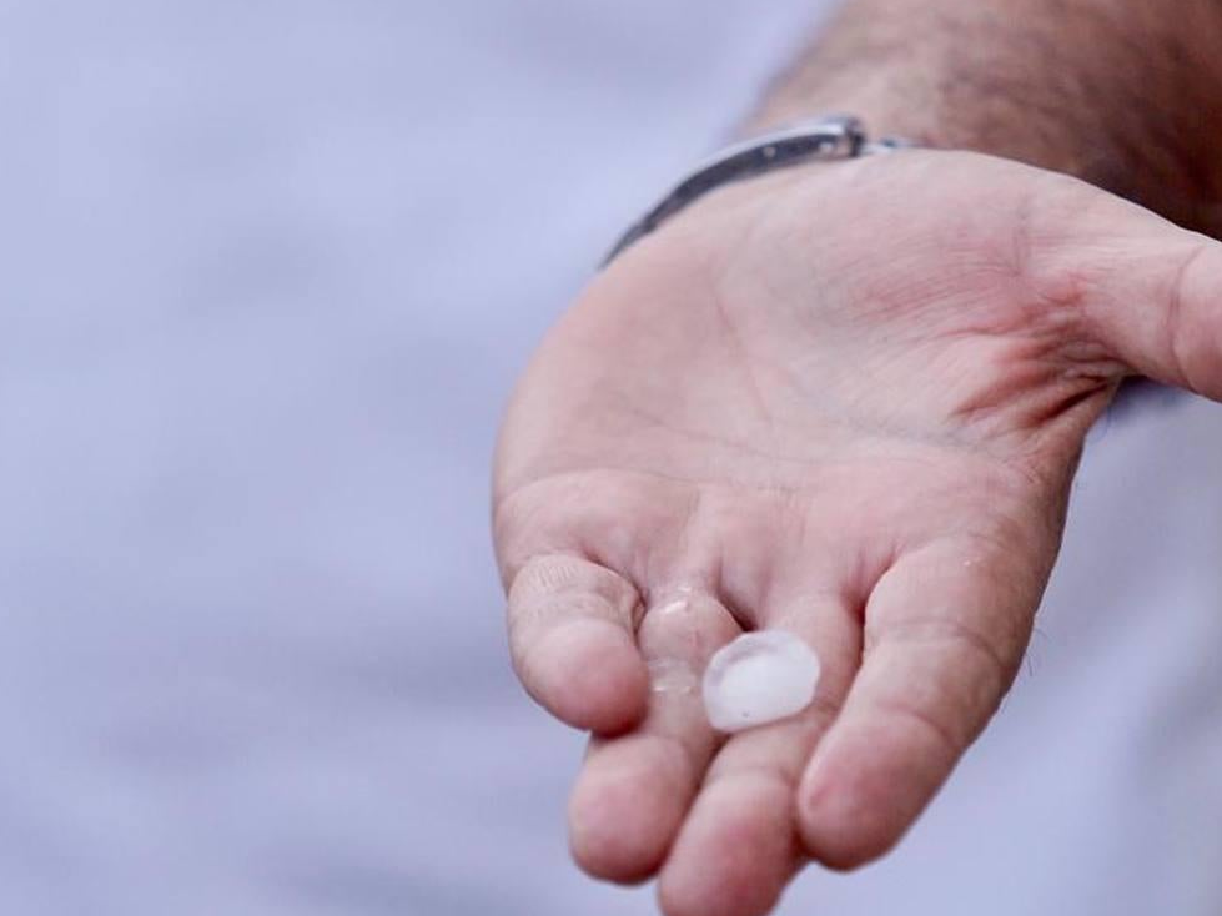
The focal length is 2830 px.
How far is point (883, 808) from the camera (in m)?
0.434
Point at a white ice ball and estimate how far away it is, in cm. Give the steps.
Pixel: (759, 679)
Endpoints: (704, 706), (814, 653)
Apparent size = √((814 - 704)² + (706 - 653)²) = 122 px
Actual size ≈ 2.0 cm
Distance from the camera = focal length × actual size / apparent size = 2830 × 2.0 / 122 = 46.4 cm
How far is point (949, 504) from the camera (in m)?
0.484
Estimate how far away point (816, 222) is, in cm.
55.1
